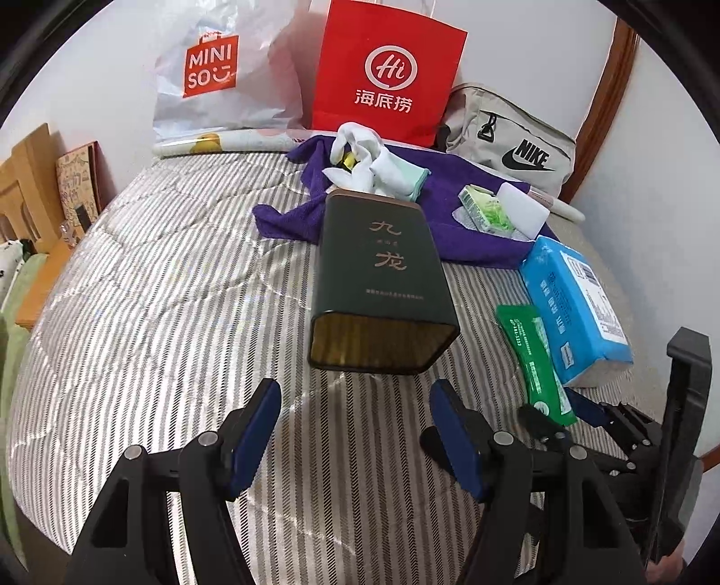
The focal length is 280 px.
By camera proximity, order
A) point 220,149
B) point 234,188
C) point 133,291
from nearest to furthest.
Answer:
point 133,291
point 234,188
point 220,149

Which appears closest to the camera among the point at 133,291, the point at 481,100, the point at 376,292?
the point at 376,292

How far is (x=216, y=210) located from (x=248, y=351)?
6.97 inches

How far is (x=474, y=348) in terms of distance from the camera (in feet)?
0.691

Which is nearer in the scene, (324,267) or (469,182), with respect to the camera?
(324,267)

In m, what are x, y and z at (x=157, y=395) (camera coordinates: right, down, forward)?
(-0.129, 0.054, 0.140)

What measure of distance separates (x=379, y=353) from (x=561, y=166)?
61.2cm

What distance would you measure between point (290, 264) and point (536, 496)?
0.907 feet

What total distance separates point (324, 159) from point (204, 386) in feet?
0.921

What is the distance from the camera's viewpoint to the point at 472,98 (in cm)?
36.7

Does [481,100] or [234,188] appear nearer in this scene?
[234,188]

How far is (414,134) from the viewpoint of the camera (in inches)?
16.28

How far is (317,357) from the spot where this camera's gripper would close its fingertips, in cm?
4.3

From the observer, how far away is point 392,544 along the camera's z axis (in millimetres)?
117

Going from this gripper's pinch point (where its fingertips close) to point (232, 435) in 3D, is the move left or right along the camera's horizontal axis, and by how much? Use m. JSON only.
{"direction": "left", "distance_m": 0.039}

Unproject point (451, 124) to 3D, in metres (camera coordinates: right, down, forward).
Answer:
(0.179, -0.354, 0.409)

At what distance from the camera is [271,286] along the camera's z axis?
0.689ft

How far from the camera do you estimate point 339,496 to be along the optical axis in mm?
132

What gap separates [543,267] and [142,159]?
2.014 ft

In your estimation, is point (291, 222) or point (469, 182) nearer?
point (291, 222)

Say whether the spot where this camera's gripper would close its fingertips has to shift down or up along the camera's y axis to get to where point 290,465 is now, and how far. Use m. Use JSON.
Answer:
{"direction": "down", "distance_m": 0.052}

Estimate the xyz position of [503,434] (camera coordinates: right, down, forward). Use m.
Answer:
(0.047, 0.039, 0.074)

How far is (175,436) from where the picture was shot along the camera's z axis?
0.423ft

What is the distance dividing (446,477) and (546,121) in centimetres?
65.6

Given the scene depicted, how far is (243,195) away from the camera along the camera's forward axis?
0.909ft

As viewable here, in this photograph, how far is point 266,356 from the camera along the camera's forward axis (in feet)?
0.571

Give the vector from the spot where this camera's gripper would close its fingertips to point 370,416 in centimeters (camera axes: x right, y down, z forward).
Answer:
(0.9, 3.0, 3.4)
